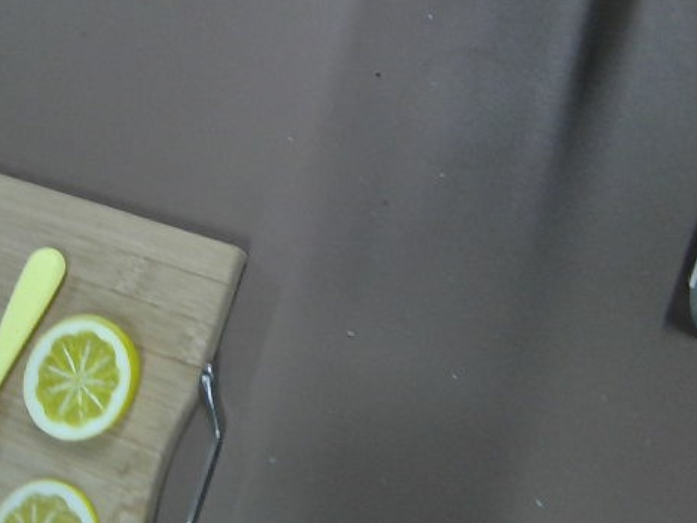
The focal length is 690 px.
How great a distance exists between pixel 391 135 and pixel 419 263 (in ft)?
0.236

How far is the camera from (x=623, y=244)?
0.350 meters

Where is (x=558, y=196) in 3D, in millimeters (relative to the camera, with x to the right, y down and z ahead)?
(106, -33, 357)

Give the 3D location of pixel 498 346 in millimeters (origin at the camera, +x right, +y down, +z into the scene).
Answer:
(74, 42, 348)

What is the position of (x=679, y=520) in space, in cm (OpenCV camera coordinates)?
(15.0, 11.8, 32.5)

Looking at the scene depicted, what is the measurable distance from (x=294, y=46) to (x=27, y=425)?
0.832 ft

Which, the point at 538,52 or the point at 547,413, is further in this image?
the point at 538,52

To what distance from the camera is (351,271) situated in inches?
14.32

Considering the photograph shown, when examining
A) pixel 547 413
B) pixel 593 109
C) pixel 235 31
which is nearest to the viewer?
pixel 547 413

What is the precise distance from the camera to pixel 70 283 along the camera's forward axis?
363mm

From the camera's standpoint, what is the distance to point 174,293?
1.166 feet

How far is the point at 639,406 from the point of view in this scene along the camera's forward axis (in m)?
0.336

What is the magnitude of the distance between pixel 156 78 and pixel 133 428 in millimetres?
201

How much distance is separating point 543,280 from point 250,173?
165mm

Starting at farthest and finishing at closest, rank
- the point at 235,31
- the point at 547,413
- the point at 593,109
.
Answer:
the point at 235,31, the point at 593,109, the point at 547,413

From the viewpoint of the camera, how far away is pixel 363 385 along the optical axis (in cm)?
35.3

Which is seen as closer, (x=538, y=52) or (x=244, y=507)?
(x=244, y=507)

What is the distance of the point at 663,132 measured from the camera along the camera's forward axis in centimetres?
35.7

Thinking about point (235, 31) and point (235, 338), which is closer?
point (235, 338)

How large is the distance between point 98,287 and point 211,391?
83 mm

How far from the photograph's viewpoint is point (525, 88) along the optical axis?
0.370m

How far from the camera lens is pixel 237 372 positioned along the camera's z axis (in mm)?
361

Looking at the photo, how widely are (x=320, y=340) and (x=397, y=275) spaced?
5.3cm
